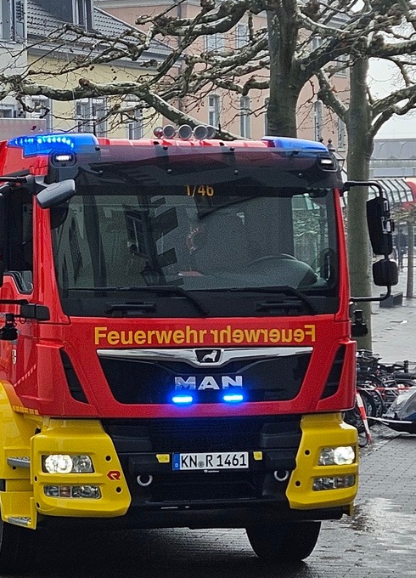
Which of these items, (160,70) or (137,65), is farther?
(137,65)

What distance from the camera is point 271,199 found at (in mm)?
9479

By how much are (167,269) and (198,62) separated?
11.6 metres

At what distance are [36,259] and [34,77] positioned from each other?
2994 centimetres

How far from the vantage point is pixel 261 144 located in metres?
9.67

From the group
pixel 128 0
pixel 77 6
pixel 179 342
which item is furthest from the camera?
pixel 128 0

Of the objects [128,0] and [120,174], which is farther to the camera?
[128,0]

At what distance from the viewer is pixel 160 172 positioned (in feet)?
30.4

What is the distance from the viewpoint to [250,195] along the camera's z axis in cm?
944

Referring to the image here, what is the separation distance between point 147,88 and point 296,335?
10083 millimetres

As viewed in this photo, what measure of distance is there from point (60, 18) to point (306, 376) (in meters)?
35.0

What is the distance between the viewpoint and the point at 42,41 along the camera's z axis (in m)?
19.5

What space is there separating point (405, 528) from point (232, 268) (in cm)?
384

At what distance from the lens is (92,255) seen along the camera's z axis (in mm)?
9079

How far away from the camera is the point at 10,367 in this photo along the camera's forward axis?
9.56 metres

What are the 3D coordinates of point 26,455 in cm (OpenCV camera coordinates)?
(-110, 101, 924)

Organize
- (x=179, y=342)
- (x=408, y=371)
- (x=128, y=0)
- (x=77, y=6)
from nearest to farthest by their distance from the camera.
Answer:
(x=179, y=342) < (x=408, y=371) < (x=77, y=6) < (x=128, y=0)

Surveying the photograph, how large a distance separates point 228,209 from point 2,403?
6.11 feet

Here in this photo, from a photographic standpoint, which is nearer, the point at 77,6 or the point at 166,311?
the point at 166,311

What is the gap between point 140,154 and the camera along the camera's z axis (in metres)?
9.28

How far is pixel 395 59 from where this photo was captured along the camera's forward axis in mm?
22899

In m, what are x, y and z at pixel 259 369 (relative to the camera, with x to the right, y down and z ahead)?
(0.31, 0.48, 9.23)

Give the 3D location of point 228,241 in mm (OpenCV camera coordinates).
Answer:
(127, -287, 9305)
